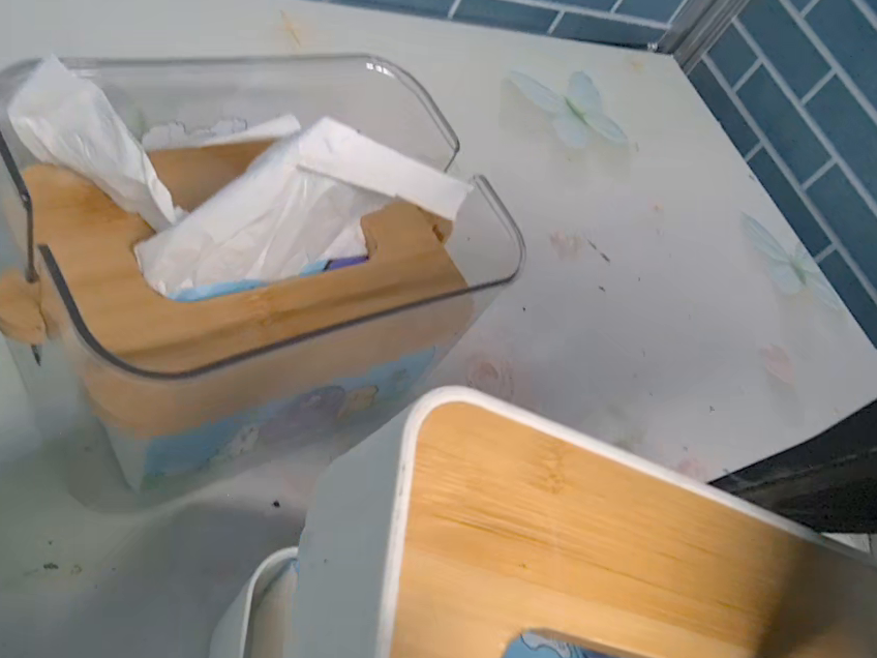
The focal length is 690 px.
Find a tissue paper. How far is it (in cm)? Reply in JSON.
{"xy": [285, 212], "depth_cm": 24.7}
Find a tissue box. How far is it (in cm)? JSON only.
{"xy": [216, 381], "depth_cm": 21.3}
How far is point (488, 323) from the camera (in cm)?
41.9
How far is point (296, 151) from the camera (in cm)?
22.7
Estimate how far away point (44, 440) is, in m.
0.282
